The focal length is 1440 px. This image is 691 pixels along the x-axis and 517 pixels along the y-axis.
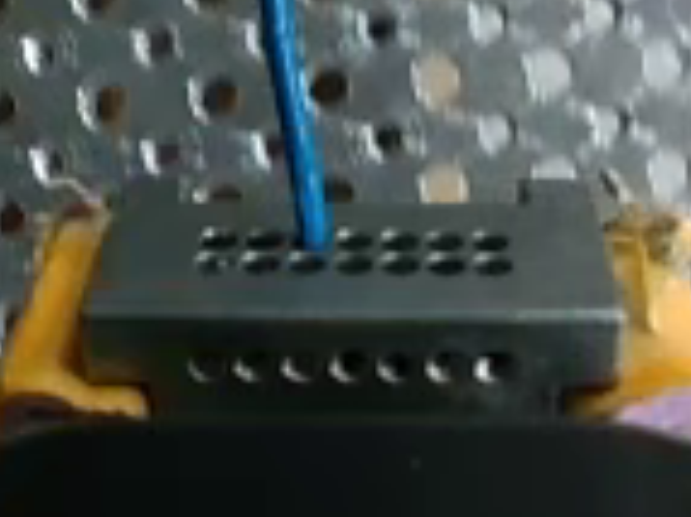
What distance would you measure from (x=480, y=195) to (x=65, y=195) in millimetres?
75

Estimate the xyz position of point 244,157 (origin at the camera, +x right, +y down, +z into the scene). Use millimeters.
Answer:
(-18, -18, 257)

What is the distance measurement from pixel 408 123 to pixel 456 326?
0.147 meters

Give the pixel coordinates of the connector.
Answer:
[340,282]

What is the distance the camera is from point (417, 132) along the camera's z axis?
25.6 cm

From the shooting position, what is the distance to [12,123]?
0.850ft

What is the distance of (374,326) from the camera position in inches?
4.38

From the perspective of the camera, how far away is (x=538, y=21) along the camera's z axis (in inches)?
9.98

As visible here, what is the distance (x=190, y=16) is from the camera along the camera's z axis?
256 millimetres

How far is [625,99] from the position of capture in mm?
254

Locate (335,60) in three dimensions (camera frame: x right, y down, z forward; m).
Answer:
(-0.002, -0.035, 0.256)

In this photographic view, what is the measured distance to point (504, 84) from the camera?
255mm

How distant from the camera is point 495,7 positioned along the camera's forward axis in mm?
254
